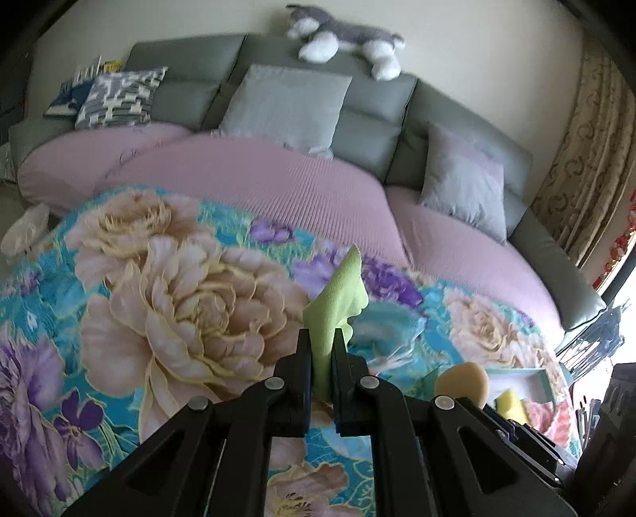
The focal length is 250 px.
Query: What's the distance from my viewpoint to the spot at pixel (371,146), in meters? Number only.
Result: 0.816
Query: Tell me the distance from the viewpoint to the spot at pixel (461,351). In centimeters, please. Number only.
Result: 29.6
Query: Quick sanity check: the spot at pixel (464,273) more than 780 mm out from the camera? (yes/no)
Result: No
